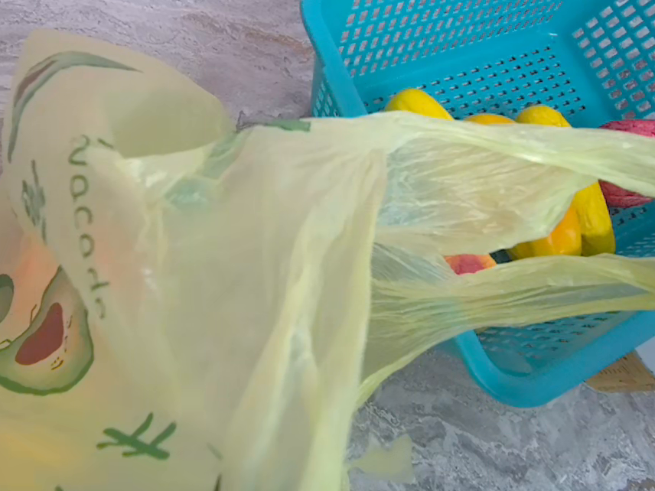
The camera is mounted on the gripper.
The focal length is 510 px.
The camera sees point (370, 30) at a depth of 37.7 cm.
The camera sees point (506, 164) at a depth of 17.1 cm.
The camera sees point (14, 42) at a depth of 33.5 cm.
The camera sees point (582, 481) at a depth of 41.2 cm.
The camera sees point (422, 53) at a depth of 43.9 cm.
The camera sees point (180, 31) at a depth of 38.6 cm.
